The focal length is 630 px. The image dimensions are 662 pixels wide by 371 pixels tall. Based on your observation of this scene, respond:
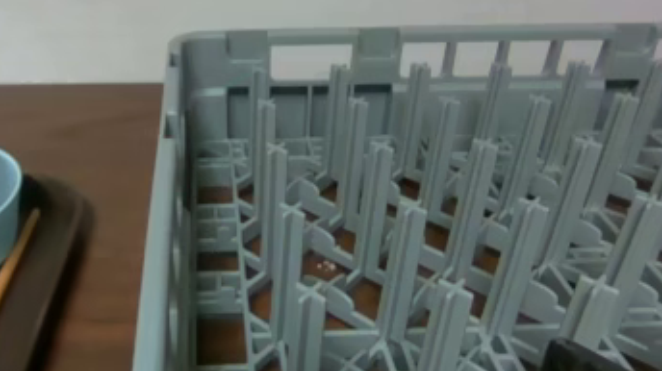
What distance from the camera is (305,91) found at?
448 mm

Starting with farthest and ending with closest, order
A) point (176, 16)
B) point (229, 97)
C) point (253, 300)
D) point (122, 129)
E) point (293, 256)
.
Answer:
point (176, 16) > point (122, 129) > point (229, 97) > point (253, 300) > point (293, 256)

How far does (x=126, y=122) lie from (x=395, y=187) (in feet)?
0.775

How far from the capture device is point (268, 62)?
0.438 meters

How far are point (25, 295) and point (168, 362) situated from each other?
17.8 cm

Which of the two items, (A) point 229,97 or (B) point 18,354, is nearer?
(B) point 18,354

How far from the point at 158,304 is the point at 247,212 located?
20.5 cm

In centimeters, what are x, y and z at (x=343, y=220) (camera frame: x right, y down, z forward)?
(0.6, 2.2, 41.1)

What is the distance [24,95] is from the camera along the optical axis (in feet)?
1.797

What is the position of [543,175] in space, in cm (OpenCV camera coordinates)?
(13.5, -0.7, 43.7)

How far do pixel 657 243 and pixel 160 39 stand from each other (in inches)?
17.13

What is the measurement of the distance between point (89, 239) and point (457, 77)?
0.272 meters

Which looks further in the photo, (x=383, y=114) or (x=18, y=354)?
(x=383, y=114)

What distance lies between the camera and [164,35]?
569 mm

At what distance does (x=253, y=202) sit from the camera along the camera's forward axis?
423 mm

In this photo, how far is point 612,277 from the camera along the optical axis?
31.3 cm

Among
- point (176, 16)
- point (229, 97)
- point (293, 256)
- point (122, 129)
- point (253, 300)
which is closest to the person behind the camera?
point (293, 256)

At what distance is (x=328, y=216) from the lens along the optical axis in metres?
0.418

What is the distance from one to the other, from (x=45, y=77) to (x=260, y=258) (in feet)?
1.160

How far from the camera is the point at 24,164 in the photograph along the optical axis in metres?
0.445

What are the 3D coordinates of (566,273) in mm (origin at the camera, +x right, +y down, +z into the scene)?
(126, 48, 372)

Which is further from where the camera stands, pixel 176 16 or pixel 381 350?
pixel 176 16

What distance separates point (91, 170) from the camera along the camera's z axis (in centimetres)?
44.6
